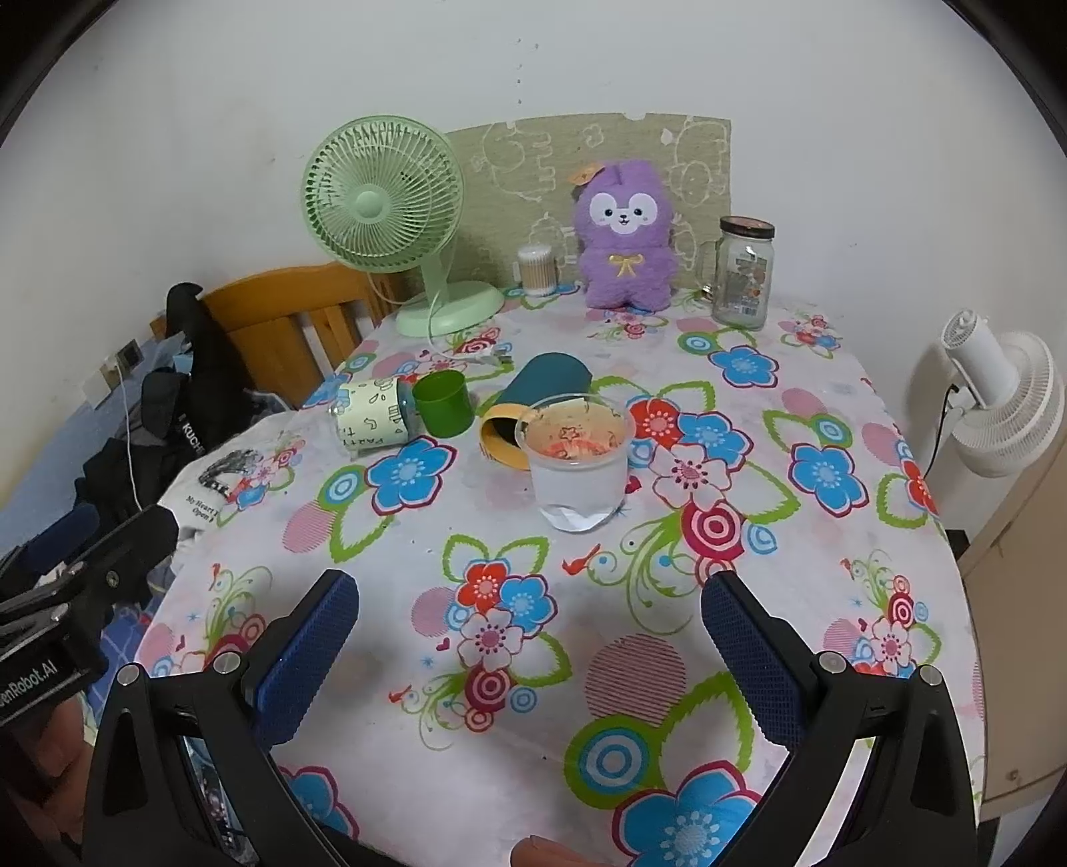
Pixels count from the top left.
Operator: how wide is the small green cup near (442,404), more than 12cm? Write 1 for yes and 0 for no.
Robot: 0
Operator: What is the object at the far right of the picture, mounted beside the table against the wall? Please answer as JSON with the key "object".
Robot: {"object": "white fan"}
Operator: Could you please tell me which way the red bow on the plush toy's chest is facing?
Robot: The bow is yellow, facing forward.
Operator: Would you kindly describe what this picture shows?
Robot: A two-jawed gripper reaches over a table with a colourful flowery cover, on which stand several cups, a green fan, a plush toy and a lidded glass jar.
